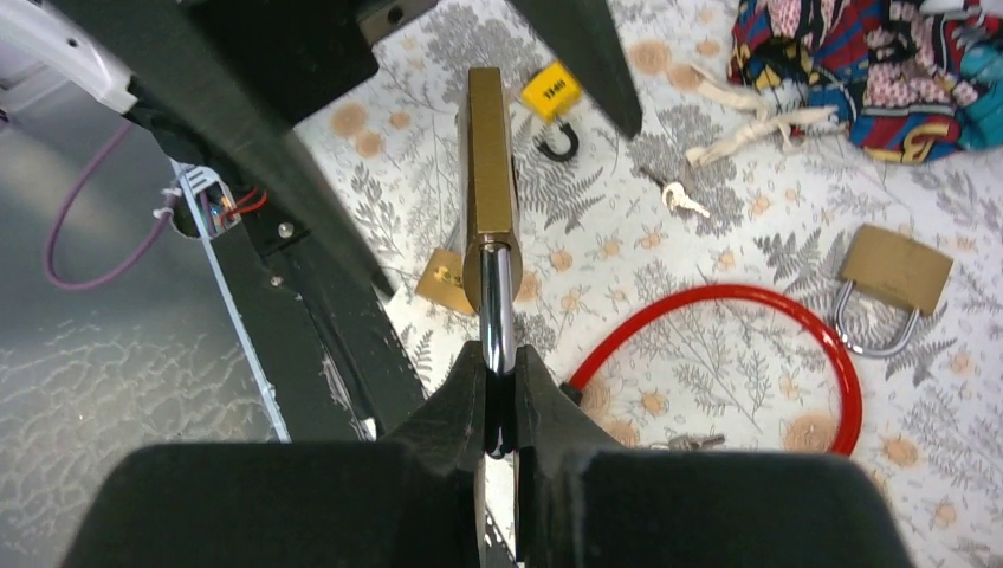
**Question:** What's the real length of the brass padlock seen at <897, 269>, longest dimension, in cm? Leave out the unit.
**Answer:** 9.6

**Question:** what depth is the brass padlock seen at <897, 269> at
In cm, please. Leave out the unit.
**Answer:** 38.1

